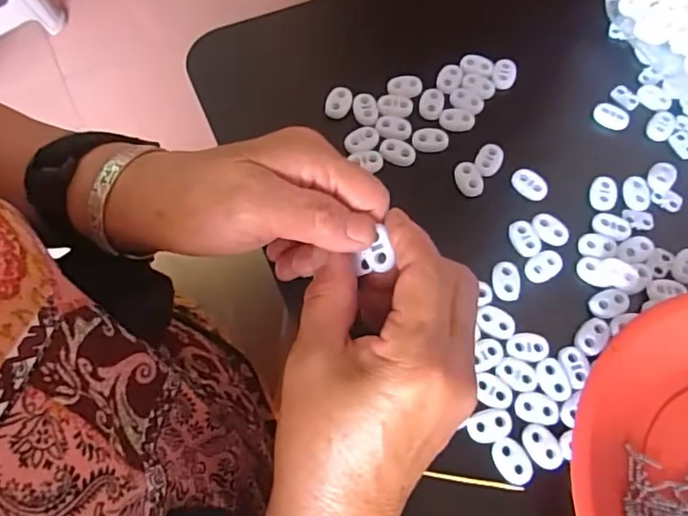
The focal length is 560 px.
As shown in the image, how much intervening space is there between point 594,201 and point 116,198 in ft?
0.874

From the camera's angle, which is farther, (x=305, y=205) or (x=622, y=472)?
(x=622, y=472)

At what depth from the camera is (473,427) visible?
0.928 feet

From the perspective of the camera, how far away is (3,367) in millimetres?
195

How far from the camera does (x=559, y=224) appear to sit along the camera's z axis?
0.324m

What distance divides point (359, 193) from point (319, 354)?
74 millimetres

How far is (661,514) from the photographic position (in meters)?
0.268

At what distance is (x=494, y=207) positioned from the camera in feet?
1.085

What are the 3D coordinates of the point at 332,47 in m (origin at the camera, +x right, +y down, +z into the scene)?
(-0.010, -0.199, 0.519)

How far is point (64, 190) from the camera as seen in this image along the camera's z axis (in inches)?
9.99

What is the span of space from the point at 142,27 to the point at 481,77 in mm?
1332

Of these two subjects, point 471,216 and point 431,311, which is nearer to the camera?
point 431,311

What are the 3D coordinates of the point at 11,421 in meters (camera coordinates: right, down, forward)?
(-0.107, 0.053, 0.188)

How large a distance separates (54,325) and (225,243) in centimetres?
7.1

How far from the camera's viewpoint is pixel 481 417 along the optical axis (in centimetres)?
28.4

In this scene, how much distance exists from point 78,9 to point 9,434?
1510mm

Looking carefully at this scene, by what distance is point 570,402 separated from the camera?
0.941 ft

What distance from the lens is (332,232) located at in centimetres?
23.7

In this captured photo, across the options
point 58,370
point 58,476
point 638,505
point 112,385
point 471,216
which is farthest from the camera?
point 471,216

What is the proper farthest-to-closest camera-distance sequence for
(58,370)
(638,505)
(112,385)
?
(638,505) → (112,385) → (58,370)

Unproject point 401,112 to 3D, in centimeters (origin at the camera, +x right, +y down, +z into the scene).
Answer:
(3.7, -9.3, 35.2)

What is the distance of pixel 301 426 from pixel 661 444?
0.193 meters

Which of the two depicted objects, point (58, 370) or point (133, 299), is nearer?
point (58, 370)
